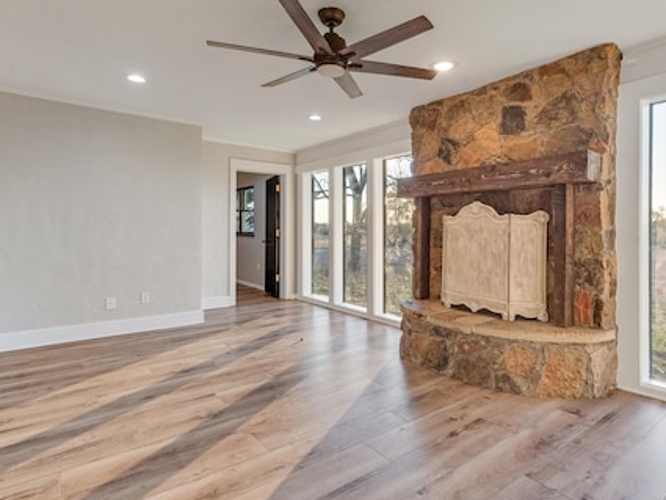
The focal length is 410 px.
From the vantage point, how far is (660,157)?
2.81 meters

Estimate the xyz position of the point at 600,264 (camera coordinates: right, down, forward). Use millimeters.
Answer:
(1995, 102, 2888)

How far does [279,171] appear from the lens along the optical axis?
6839 mm

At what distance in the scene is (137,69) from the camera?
3.47m

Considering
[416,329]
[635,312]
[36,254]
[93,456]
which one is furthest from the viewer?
[36,254]

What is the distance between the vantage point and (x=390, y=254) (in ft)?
17.3

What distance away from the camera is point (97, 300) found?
4.72 m

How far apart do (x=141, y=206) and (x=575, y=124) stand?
180 inches

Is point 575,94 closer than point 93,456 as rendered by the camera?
No

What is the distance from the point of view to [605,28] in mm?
2544

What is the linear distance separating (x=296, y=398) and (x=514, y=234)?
84.5 inches

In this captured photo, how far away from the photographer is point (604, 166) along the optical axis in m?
2.86

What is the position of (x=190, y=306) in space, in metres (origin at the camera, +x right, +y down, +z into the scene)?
(-1.77, 0.70, 5.28)

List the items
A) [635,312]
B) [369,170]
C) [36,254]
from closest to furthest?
[635,312], [36,254], [369,170]

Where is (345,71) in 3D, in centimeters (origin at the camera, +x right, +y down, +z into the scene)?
(9, -111, 245)

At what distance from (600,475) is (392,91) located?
3335 millimetres

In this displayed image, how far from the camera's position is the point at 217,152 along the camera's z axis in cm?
628

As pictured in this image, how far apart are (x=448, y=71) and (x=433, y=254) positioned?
180 cm

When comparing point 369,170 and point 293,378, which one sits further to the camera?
point 369,170

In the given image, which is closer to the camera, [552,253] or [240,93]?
[552,253]

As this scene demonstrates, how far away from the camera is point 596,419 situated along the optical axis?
2561 millimetres

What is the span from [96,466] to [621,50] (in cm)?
429

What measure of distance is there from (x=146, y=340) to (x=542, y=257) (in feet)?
13.2
